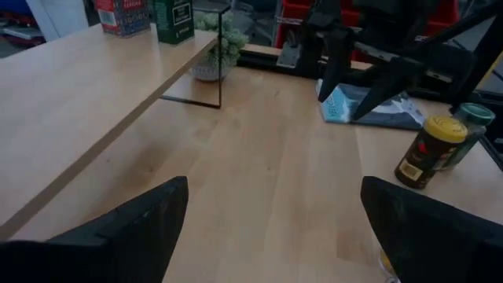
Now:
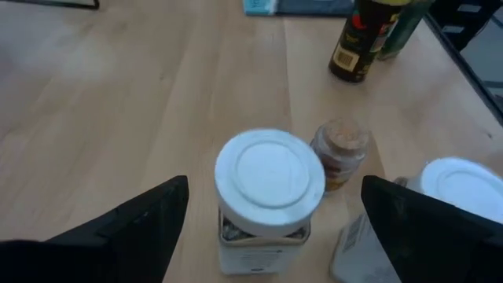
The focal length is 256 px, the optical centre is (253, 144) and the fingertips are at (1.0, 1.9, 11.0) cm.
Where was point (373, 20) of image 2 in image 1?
[435, 150]
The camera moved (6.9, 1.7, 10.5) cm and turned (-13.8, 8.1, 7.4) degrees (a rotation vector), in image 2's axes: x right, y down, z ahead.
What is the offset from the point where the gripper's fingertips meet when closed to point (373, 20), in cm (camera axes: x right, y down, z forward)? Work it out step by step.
In image 1: (435, 150)
Lens distortion: small
With the camera's turn undone = (435, 150) rotated by (13.8, -8.1, -7.4) degrees = (385, 69)
Parallax in y = 69 − 20 = 49 px
Pixels from centre = 69 − 144 = -75 px
Depth = (focal length × move down − pixels from centre × move ahead) ÷ parallax = (256 × 1.7 − (-75) × 10.5) ÷ 49 = (435.2 − (-787.5)) ÷ 49 = 1222.7 ÷ 49 = 25.0 cm
Right of the camera ≈ 11.9 cm
Down from the camera ≈ -12.3 cm
From the fingertips = (right, down, depth) − fingertips = (11.9, -12.3, 25.0) − (1.0, 1.9, 11.0) = (10.9, -14.2, 14.0) cm
Would the fingertips close on that exact spot? no
